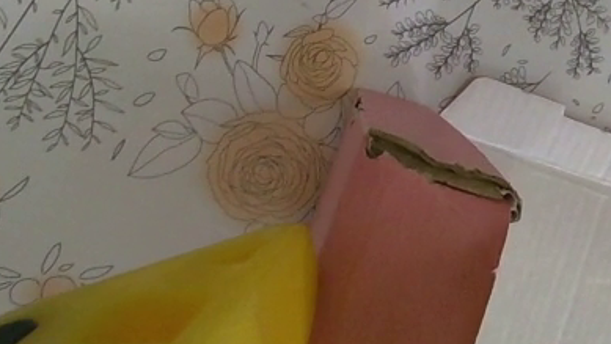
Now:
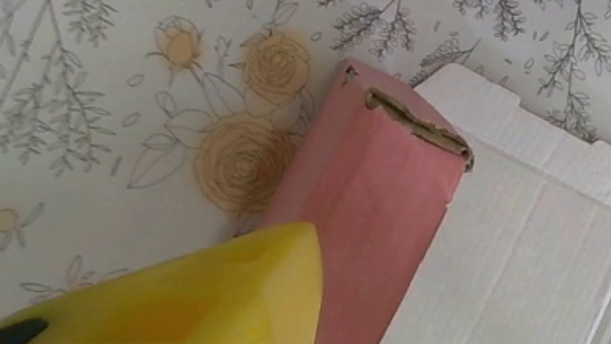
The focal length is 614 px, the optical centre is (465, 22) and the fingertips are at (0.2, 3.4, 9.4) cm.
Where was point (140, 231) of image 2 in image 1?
[135, 227]
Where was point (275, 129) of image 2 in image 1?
[306, 136]
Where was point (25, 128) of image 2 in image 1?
[21, 88]
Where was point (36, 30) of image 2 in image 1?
out of view
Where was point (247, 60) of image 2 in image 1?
[288, 53]
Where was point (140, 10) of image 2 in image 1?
out of view
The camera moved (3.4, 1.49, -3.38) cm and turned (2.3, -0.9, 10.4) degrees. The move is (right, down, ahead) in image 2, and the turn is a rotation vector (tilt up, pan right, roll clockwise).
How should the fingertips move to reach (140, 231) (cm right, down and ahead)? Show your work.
In image 1: (135, 227)
Lens distortion: small
Without the rotation = (135, 227) rotated by (-2.3, 0.9, -10.4) degrees = (187, 309)
Shift in y = 309 - 231 = 78 px
Pixels from centre = 309 - 22 = 287 px
Depth = (focal length · move down - pixels from centre · move ahead) / shift = (614 · 1.49 - 287 · (-3.38)) / 78 = (914.86 - (-970.06)) / 78 = 1884.92 / 78 = 24.2 cm
Right of the camera ≈ -13.0 cm
Down from the camera ≈ 8.3 cm
From the fingertips = (right, down, depth) - fingertips = (-13.0, 8.3, 24.2) - (0.2, 3.4, 9.4) = (-13.2, 4.9, 14.8) cm
Between the fingers? no
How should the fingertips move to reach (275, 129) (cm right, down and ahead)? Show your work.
In image 1: (306, 136)
Lens distortion: small
Without the rotation = (306, 136) rotated by (-2.3, 0.9, -10.4) degrees = (340, 187)
Shift in x = 340 - 275 = 65 px
Pixels from centre = 340 - 465 = -125 px
Depth = (focal length · move right - pixels from centre · move ahead) / shift = (614 · 3.4 - (-125) · (-3.38)) / 65 = (2087.6 - 422.5) / 65 = 1665.1 / 65 = 25.6 cm
Right of the camera = (x - centre x) · depth / focal length = (275 - 465) · 25.6 / 614 = -7.9 cm
Down from the camera = (y - centre y) · depth / focal length = (129 - 22) · 25.6 / 614 = 4.5 cm
From the fingertips = (right, down, depth) - fingertips = (-7.9, 4.5, 25.6) - (0.2, 3.4, 9.4) = (-8.1, 1.1, 16.2) cm
Between the fingers? no
